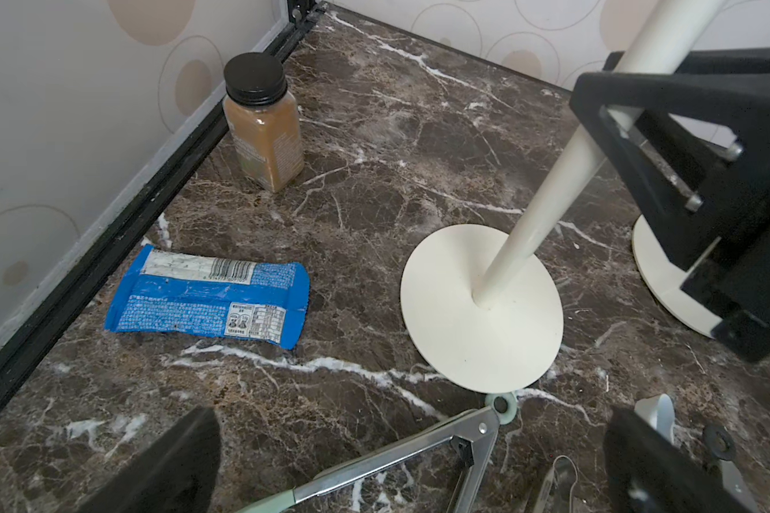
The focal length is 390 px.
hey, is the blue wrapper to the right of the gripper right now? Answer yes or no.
no
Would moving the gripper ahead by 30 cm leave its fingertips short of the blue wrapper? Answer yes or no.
no
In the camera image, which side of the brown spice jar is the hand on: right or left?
right
